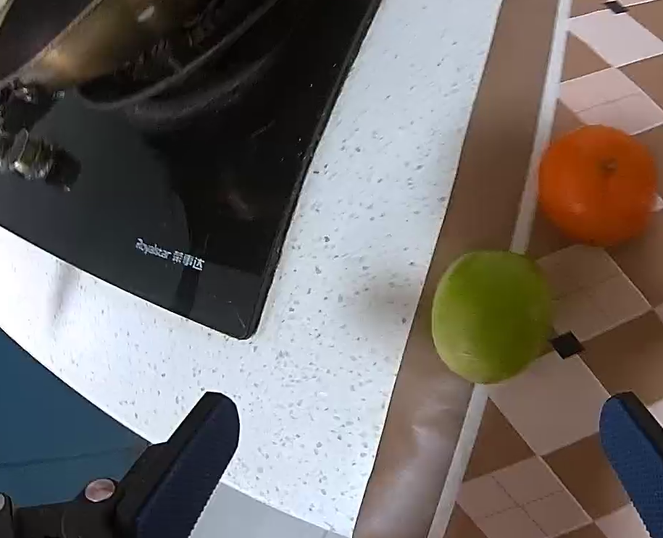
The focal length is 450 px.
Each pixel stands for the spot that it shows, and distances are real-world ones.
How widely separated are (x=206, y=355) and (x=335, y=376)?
0.298ft

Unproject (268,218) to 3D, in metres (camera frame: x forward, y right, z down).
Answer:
(0.275, -0.040, -0.031)

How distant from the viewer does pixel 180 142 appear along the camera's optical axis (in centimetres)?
31.7

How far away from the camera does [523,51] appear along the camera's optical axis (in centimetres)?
24.3

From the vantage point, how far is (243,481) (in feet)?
0.83

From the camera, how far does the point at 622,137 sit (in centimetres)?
17.4

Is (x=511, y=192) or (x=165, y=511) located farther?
(x=511, y=192)

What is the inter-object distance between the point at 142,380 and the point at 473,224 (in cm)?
24.7

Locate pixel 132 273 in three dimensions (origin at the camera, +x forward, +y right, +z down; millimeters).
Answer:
(310, -150, 3)

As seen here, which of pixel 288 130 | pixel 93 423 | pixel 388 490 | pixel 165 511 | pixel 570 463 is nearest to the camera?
pixel 165 511

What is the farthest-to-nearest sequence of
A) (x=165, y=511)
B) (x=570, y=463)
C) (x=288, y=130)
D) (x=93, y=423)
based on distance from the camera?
(x=93, y=423), (x=288, y=130), (x=570, y=463), (x=165, y=511)

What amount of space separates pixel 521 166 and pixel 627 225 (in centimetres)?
7.6

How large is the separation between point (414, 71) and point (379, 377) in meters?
0.19

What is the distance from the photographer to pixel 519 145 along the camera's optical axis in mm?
233

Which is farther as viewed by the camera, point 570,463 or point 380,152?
point 380,152

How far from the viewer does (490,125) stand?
9.49 inches

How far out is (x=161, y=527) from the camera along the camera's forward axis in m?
0.07

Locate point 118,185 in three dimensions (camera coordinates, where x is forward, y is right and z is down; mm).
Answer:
(336, -180, -67)

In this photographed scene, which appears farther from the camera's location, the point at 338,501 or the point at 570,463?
the point at 338,501

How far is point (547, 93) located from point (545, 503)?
239 millimetres

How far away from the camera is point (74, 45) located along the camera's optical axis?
0.610 feet

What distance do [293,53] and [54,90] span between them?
0.567 feet

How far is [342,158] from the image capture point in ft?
0.89
